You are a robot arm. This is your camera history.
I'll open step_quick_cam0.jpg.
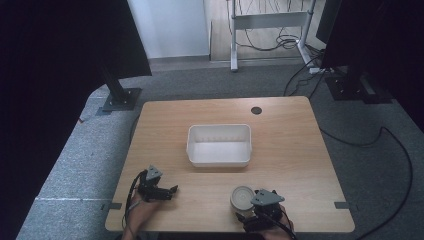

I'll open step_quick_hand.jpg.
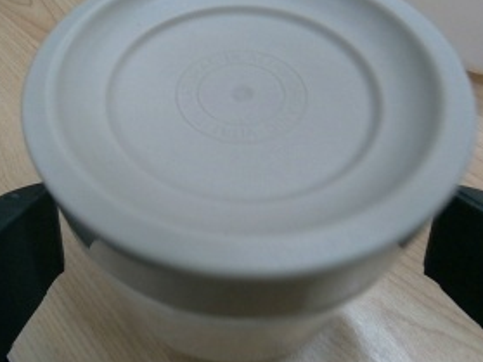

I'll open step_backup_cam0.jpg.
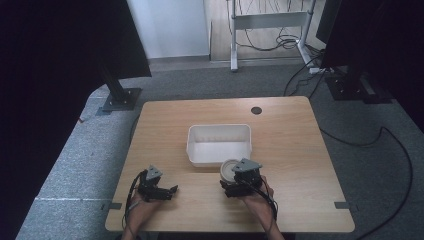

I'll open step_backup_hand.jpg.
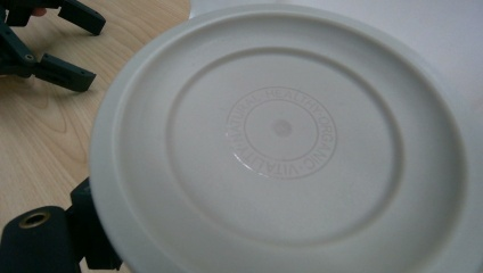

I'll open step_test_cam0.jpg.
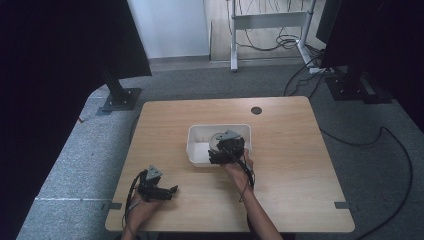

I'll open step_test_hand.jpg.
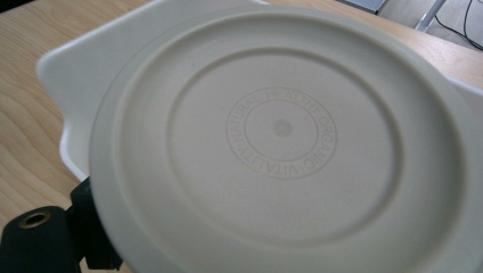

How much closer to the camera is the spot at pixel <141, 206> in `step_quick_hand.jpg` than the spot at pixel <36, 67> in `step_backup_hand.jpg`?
13.6 centimeters
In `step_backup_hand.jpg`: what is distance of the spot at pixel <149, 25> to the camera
30.0 centimeters
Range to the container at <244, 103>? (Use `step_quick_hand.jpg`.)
7.7 centimeters
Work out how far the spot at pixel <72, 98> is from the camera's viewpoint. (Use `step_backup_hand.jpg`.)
23.0 centimeters
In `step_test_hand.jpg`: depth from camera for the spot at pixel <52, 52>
12.0 centimeters
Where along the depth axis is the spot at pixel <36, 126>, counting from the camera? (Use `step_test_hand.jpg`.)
20.7 centimeters
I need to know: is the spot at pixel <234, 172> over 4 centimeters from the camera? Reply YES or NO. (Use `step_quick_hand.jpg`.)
YES
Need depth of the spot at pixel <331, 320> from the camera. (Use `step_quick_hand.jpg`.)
12.9 centimeters
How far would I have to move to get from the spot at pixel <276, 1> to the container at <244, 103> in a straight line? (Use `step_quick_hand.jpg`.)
3.3 centimeters
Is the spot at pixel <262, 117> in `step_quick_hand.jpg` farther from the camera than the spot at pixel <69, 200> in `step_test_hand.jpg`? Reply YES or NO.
NO
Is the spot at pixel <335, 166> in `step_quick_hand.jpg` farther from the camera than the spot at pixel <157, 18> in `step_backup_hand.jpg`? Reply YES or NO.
NO
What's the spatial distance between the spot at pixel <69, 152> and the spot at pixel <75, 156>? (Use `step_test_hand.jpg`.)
0.4 centimeters
